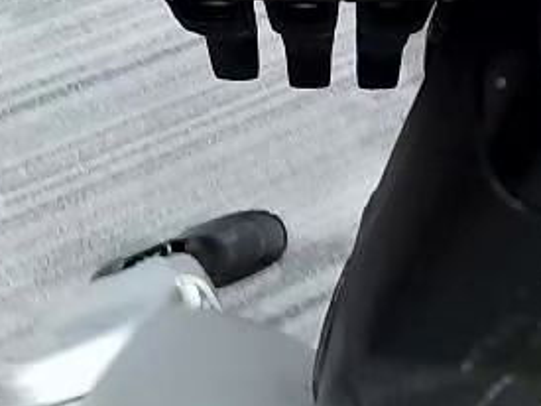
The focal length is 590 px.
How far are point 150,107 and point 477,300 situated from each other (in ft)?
2.012

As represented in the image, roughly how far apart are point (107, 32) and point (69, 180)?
16.5 centimetres

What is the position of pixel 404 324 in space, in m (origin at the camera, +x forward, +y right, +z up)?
(0.076, 0.017, -0.016)

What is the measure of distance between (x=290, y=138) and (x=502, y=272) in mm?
582

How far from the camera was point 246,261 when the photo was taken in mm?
587

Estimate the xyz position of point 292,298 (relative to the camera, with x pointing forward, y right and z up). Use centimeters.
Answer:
(61.2, 2.5, -9.8)

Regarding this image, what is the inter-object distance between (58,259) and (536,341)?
0.611 m

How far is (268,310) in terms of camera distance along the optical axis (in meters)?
0.612

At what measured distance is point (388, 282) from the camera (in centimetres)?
7.6

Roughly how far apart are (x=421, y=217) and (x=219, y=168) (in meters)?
0.575

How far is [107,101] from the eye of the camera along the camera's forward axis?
0.653 m

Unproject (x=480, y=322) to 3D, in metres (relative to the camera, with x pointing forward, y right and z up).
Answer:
(0.068, 0.025, -0.014)

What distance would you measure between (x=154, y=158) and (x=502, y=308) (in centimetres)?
59.7

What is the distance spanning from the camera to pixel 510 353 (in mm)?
69

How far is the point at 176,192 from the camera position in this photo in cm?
63.4

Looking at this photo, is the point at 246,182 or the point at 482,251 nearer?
the point at 482,251

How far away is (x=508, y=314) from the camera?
0.065 meters

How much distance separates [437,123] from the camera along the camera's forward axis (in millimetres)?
63

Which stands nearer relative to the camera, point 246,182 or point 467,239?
point 467,239

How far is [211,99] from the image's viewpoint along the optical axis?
0.650 metres
